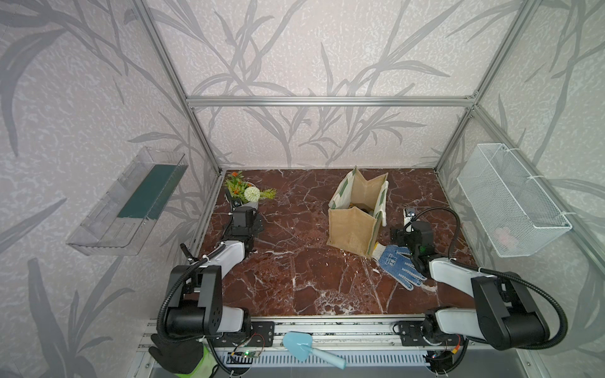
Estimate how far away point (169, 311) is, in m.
0.436
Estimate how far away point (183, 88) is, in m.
0.918
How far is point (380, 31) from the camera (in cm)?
78.9
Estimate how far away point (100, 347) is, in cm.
60.5
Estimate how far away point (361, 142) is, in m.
1.164
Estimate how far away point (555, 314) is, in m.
0.409
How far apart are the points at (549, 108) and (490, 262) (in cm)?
57.5
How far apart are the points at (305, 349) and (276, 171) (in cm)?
79.9
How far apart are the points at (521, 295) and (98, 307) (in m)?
0.983
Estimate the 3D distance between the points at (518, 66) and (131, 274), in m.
1.424
